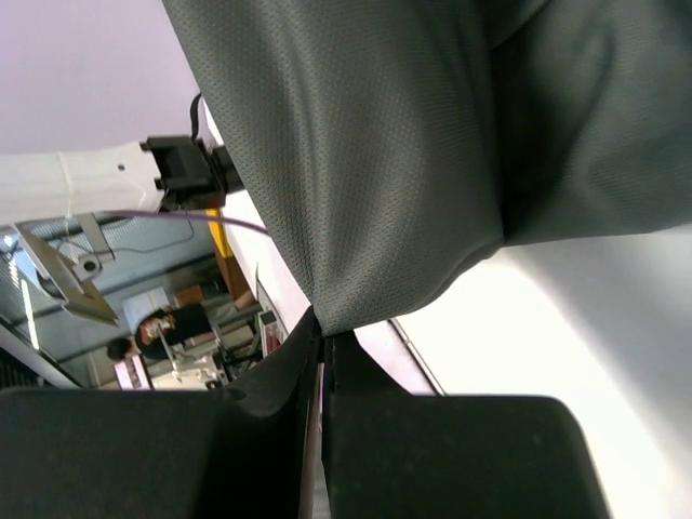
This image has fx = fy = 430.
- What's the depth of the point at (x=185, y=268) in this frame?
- Estimated at 531.7 cm.
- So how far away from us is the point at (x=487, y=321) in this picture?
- Roughly 26.5 cm.
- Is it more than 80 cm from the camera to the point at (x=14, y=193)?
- no
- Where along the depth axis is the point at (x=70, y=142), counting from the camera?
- Maybe 72.2 cm.
